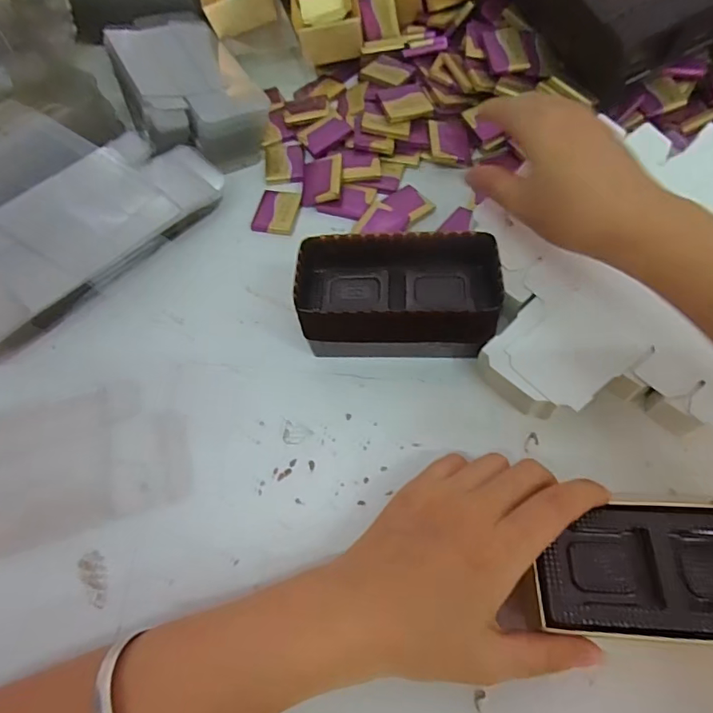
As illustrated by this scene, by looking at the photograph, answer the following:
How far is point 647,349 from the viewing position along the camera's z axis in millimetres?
279

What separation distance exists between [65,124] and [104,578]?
0.32m

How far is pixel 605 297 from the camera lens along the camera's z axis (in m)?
0.29

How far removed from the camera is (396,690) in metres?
0.23

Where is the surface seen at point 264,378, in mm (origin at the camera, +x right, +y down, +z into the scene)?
(-58, 14, 312)

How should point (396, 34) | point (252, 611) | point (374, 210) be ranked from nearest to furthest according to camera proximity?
point (252, 611) < point (374, 210) < point (396, 34)

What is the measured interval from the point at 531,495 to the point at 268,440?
5.86 inches

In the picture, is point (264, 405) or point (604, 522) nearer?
point (604, 522)

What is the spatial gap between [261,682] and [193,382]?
0.565 feet

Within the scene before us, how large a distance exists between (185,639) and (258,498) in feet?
0.26

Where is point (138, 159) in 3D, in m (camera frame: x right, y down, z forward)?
(-0.159, -0.144, 0.357)

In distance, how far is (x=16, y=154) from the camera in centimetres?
34.5

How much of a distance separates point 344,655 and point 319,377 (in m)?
0.16

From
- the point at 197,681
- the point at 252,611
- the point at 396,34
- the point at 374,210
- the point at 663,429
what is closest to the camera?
the point at 197,681

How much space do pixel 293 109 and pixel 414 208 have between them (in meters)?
0.16

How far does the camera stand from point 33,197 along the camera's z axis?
336mm

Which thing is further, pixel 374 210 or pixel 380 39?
pixel 380 39

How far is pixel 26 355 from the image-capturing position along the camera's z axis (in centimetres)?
31.7

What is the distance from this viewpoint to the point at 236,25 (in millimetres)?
417

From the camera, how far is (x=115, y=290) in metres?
0.33

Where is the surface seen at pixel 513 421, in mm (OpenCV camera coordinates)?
(92, 38, 287)

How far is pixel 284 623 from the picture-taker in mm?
209

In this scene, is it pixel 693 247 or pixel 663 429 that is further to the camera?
pixel 663 429
